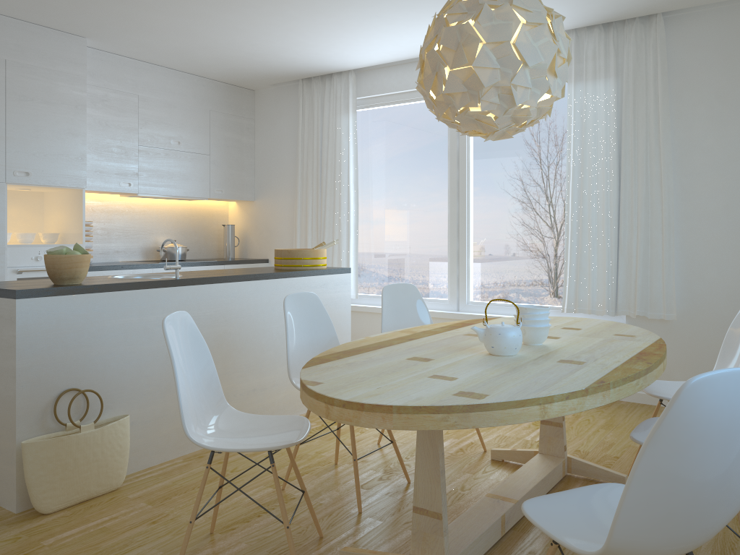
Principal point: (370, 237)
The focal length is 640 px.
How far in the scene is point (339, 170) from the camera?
19.5ft

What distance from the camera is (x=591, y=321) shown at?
337cm

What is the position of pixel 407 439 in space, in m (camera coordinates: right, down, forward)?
(0.22, 1.17, 3.71)

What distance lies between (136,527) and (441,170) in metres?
3.77

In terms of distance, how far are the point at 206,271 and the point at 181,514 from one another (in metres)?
1.78

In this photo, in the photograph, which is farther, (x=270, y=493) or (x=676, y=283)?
(x=676, y=283)

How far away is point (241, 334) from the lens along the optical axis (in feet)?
12.4

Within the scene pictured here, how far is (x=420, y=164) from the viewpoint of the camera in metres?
5.64

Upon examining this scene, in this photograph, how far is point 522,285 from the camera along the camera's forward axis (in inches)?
201

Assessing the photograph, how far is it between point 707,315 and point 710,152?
3.58ft

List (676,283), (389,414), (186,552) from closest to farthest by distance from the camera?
(389,414), (186,552), (676,283)

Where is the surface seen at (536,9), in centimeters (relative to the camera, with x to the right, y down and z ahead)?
(65, -89, 249)

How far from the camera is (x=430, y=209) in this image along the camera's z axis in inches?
220

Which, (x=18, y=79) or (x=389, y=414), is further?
(x=18, y=79)

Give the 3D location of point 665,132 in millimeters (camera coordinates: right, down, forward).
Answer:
(2018, -713, 4362)

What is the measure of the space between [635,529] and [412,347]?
52.1 inches

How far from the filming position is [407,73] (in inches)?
221

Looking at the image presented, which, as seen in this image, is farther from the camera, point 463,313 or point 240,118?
point 240,118

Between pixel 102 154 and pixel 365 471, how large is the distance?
3501mm

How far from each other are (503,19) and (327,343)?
5.72 feet

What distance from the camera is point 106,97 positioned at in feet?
17.3

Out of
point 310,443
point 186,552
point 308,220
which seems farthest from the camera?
point 308,220

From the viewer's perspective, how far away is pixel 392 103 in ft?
19.0
